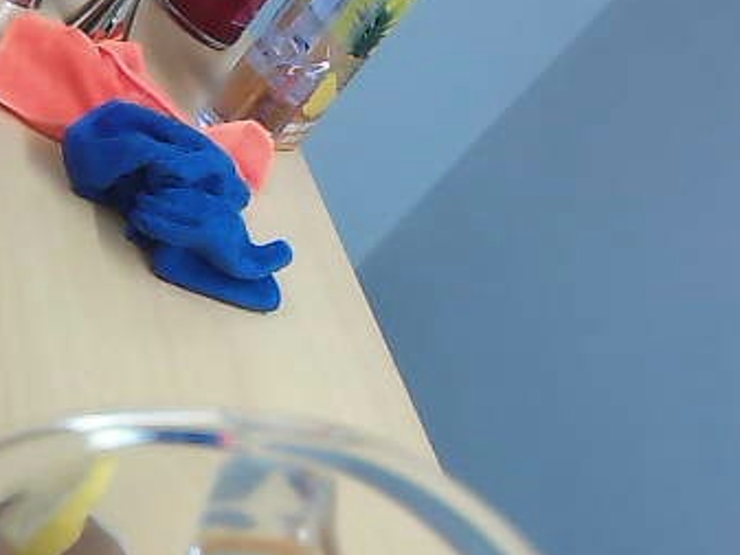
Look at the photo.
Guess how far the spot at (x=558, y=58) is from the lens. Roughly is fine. ~2374 mm
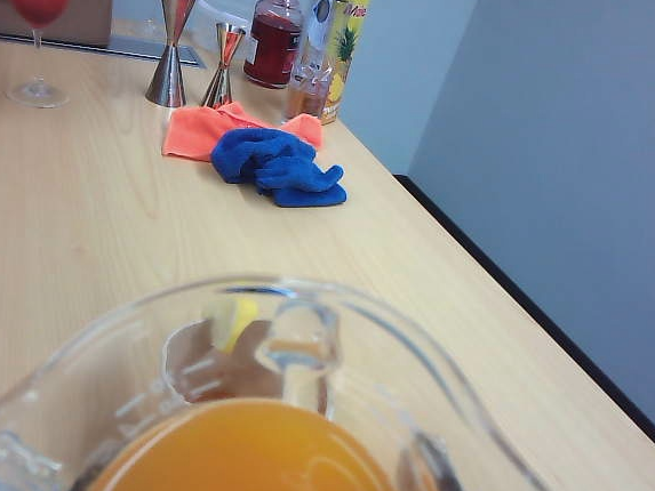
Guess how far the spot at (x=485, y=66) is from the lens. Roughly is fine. ~2112 mm
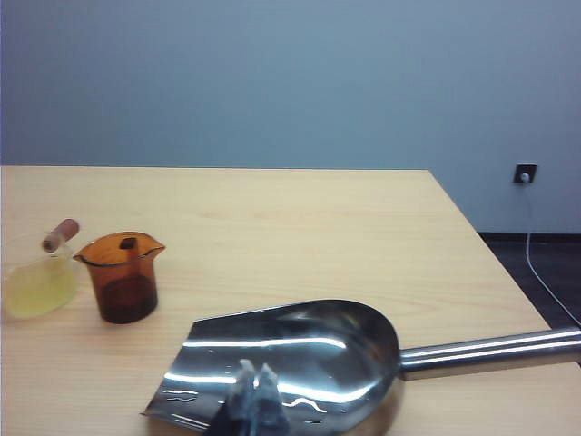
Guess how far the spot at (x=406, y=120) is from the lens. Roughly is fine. ~1771 mm
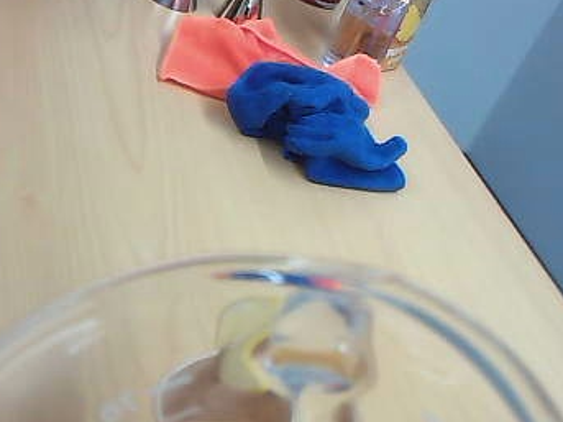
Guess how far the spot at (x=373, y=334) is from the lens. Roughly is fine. ~506 mm
